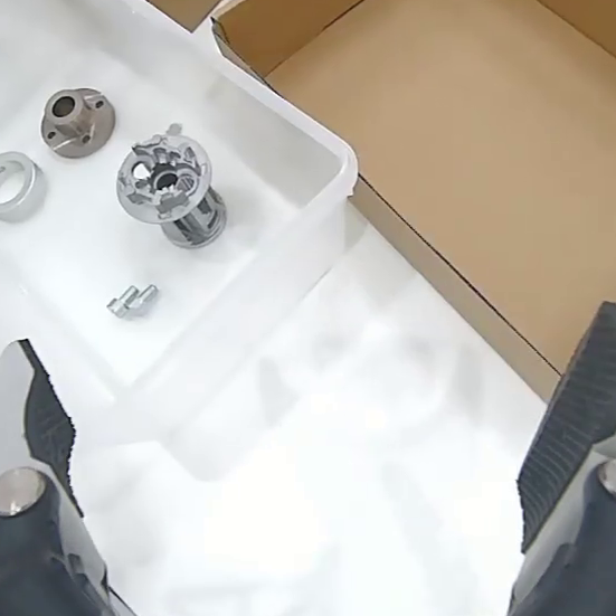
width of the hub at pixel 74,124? 51 mm
